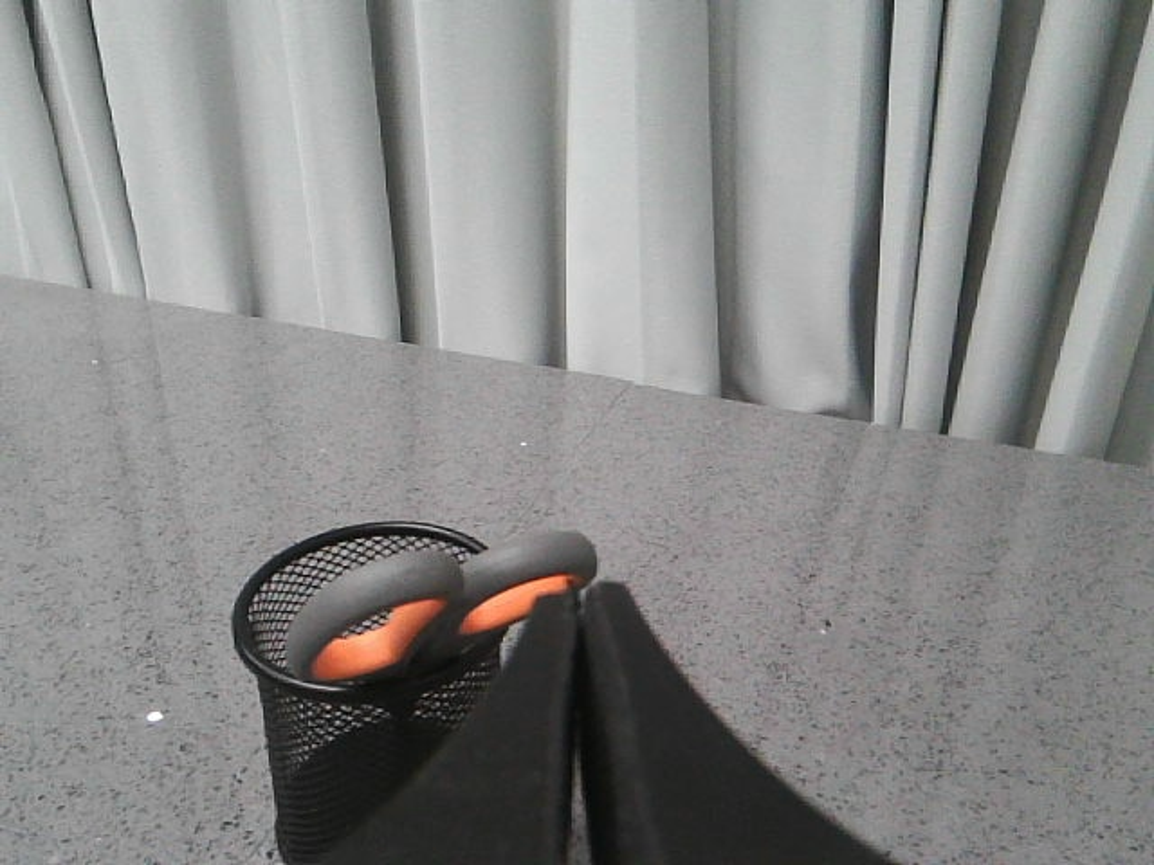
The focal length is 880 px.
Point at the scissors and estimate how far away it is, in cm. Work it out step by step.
Pixel: (435, 622)
Edges: (286, 635), (591, 580)
Apparent span = √((591 − 286)² + (635 − 580)²) = 310 px
Real span ≈ 7.4 cm
Depth = focal length × real span / apparent span = 880 × 7.4 / 310 = 21.0 cm
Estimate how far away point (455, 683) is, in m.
0.27
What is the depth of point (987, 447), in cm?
62.7
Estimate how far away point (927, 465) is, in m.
0.60
